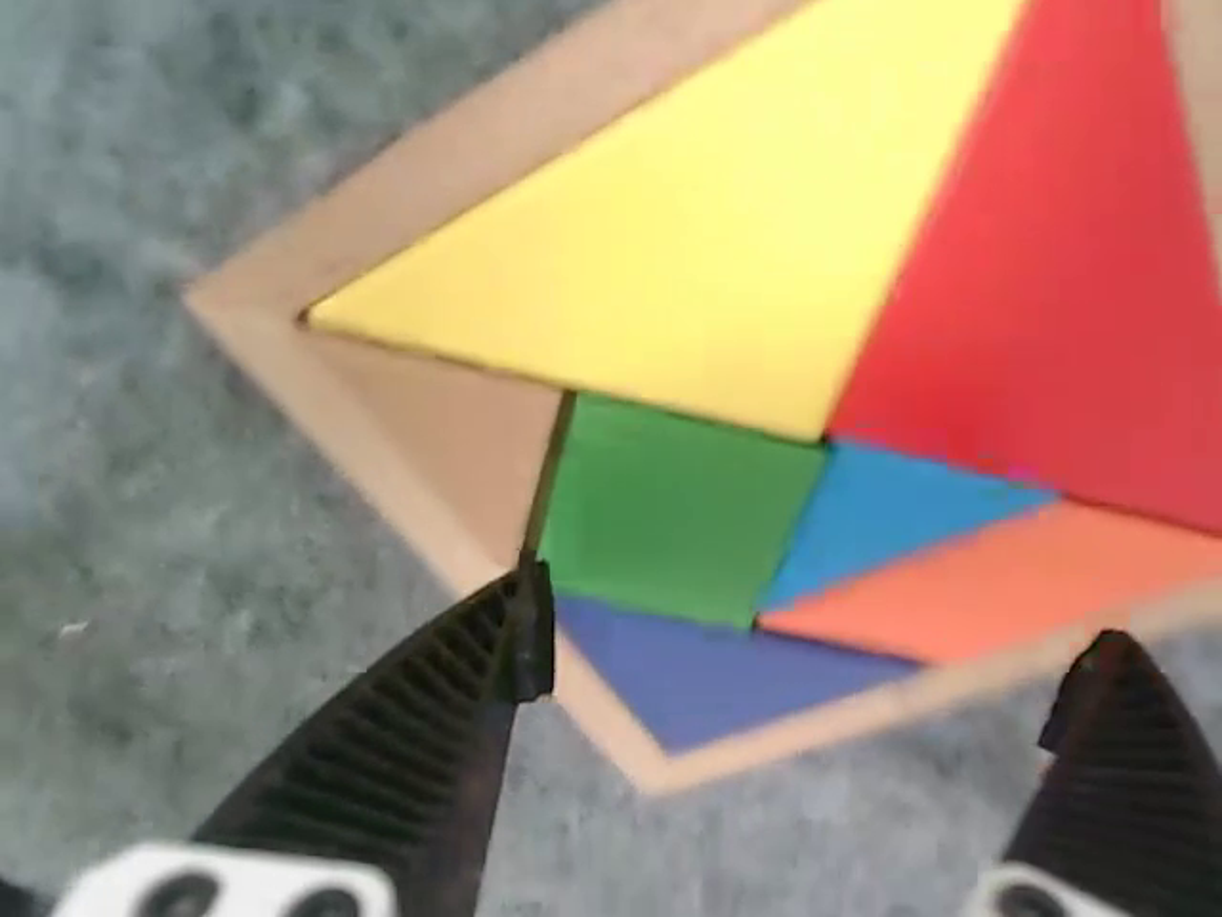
Using a camera-centered coordinate system with x right, y down, z forward, where is the green square, in inches?
[0.2, 0.3, 5.0]
